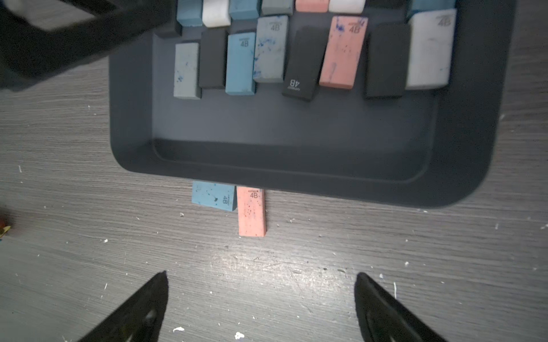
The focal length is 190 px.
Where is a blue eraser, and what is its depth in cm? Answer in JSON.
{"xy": [214, 197], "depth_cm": 18.0}
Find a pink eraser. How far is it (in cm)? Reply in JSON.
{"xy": [251, 211], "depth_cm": 17.2}
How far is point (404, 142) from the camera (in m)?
0.145
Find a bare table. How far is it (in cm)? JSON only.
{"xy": [88, 251], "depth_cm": 24.5}
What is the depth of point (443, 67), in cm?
12.7
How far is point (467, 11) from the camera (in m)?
0.122
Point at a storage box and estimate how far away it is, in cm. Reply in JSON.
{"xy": [296, 174], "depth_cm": 16.5}
